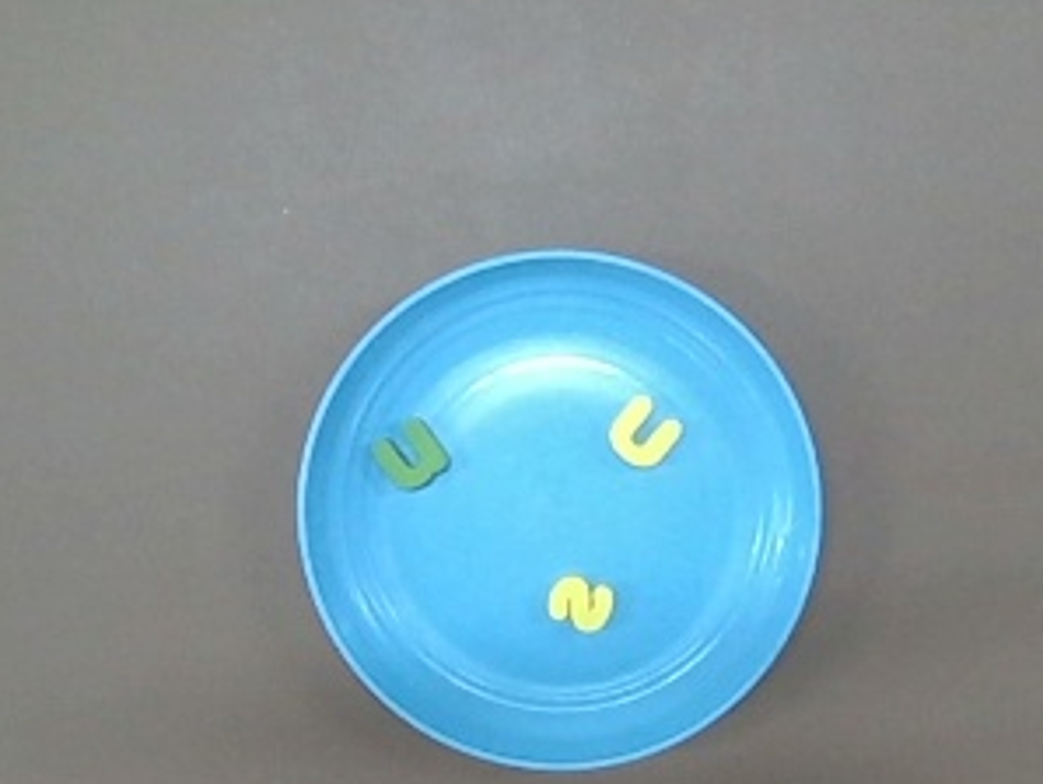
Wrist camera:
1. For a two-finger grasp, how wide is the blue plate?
roughly 0.197 metres
